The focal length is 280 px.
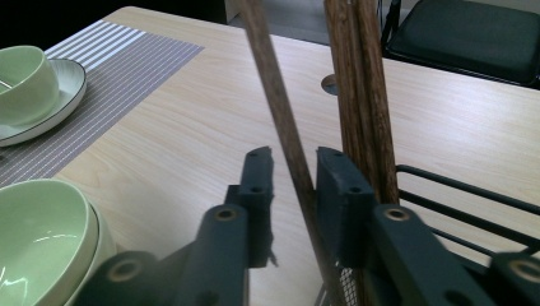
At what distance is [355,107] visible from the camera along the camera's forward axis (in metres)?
0.121

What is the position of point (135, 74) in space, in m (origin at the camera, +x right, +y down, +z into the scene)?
(-0.219, -0.127, 0.451)

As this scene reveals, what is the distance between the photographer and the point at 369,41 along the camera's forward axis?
11.5cm

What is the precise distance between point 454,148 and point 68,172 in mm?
449

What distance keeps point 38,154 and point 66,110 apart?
0.067 meters

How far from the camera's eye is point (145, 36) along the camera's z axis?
1.744 feet

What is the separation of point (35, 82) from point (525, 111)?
1.968ft

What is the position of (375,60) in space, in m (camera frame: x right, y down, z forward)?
(0.044, -0.038, 0.116)

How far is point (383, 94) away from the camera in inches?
4.67

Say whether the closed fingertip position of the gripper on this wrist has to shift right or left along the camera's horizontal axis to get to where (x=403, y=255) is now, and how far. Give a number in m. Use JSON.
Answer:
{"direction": "right", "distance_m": 0.018}

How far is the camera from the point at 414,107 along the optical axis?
34.5 centimetres

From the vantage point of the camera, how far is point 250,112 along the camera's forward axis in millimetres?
368

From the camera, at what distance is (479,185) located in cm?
27.1

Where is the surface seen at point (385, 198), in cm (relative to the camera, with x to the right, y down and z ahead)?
(4.5, 1.8, 10.7)

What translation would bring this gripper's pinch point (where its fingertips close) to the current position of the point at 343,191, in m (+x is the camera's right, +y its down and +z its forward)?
(0.011, 0.004, -0.037)

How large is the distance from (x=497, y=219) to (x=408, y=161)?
0.091 meters

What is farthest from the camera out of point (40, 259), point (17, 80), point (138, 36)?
point (138, 36)

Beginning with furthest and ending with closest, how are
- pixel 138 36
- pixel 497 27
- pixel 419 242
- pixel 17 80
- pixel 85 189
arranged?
pixel 497 27 → pixel 138 36 → pixel 17 80 → pixel 85 189 → pixel 419 242

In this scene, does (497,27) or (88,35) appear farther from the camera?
(497,27)

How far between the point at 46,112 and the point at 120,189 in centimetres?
18.6

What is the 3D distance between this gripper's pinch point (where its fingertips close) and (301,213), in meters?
0.169

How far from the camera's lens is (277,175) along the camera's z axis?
0.303m

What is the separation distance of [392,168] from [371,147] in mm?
14

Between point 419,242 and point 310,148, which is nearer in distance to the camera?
point 419,242

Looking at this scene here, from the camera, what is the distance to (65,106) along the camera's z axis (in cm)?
36.5

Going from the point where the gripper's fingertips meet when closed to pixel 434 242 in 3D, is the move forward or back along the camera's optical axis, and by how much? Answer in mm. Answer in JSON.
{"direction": "back", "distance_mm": 52}

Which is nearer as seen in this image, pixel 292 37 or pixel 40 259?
pixel 40 259
